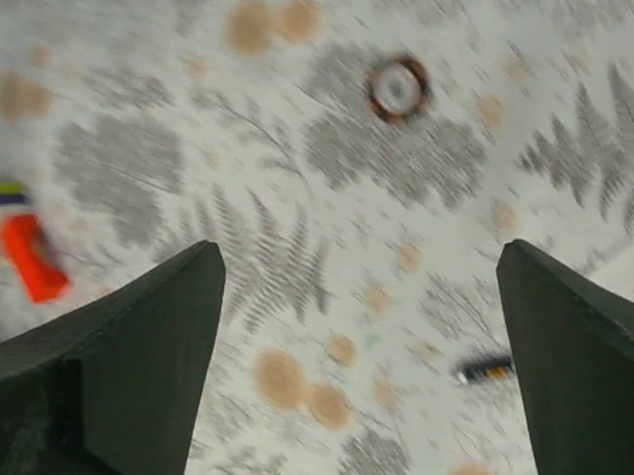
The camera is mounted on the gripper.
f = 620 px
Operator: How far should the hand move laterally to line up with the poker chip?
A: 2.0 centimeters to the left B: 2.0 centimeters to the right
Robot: B
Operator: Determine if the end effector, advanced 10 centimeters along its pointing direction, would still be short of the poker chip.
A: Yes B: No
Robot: A
